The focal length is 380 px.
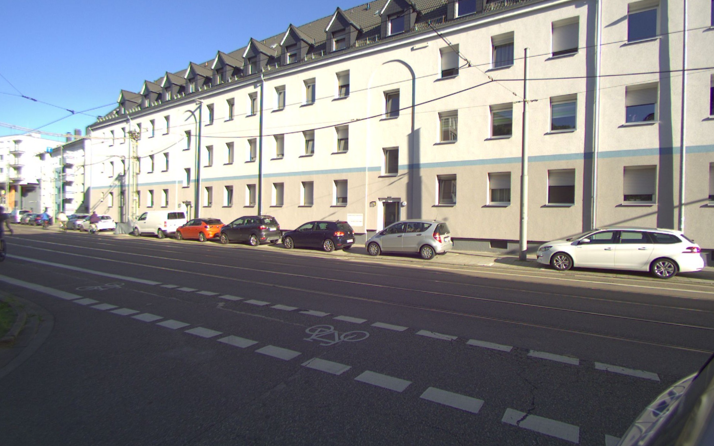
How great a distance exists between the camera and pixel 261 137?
85.0ft

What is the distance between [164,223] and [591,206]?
82.9 ft

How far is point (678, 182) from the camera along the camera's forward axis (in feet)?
46.7

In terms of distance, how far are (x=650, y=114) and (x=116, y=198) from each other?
1694 inches

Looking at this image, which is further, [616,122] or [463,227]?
[463,227]

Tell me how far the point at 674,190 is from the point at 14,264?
75.1ft

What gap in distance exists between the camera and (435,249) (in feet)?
51.0

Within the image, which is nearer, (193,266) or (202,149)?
(193,266)

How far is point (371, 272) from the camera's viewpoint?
35.1 feet

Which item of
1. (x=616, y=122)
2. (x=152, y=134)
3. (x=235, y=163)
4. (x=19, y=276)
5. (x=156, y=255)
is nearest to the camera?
(x=19, y=276)

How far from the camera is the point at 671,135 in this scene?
1432 centimetres

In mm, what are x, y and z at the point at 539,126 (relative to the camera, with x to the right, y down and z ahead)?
(7968, -4043, 16672)

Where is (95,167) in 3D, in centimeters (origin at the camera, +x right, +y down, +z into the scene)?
(-2867, -589, 4135)

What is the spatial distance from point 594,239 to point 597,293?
5.16 m

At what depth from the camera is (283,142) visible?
987 inches

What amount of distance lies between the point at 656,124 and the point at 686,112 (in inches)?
35.1

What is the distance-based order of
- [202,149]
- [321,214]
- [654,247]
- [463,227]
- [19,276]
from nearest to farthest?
[19,276] < [654,247] < [463,227] < [321,214] < [202,149]

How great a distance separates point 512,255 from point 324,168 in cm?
1189

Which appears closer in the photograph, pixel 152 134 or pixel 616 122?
pixel 616 122

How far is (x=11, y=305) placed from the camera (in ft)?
20.6

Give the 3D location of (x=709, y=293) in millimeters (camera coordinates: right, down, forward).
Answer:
(7825, 1518, 8573)

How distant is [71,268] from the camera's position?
10.9m

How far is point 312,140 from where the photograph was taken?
80.6 feet
